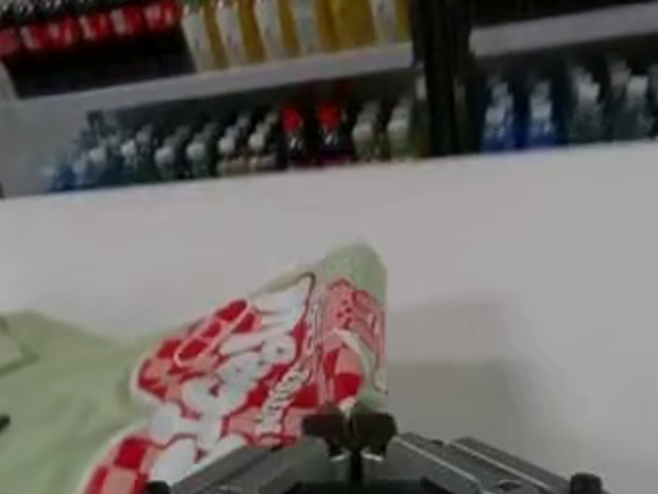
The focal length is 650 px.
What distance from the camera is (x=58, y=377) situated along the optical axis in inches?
14.50

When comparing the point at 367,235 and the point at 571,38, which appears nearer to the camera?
the point at 367,235

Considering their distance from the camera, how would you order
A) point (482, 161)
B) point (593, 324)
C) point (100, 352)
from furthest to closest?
1. point (482, 161)
2. point (100, 352)
3. point (593, 324)

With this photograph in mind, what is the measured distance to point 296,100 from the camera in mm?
1455

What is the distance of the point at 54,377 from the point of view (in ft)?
1.211

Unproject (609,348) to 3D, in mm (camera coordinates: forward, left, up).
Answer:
(307, -134, -48)

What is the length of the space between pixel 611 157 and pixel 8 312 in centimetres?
44.5

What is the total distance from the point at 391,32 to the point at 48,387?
1.006m

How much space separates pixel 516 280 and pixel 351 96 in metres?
1.101

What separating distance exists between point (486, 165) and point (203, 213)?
23.2 cm

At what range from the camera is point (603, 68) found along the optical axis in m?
1.288

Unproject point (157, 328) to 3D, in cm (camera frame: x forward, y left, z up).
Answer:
(39.6, 10.5, -5.0)

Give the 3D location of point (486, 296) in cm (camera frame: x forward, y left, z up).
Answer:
(36.2, -8.8, -2.8)

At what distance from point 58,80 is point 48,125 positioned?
194 mm

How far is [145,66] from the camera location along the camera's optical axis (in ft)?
4.431

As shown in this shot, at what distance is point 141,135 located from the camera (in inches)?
58.08

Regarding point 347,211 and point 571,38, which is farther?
point 571,38

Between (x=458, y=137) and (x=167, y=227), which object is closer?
(x=167, y=227)

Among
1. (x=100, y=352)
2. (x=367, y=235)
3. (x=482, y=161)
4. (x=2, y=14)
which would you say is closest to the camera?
(x=100, y=352)

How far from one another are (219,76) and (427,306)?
102.4 centimetres

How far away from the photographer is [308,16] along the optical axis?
48.42 inches

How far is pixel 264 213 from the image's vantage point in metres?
0.515

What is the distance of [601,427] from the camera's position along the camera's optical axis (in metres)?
0.268
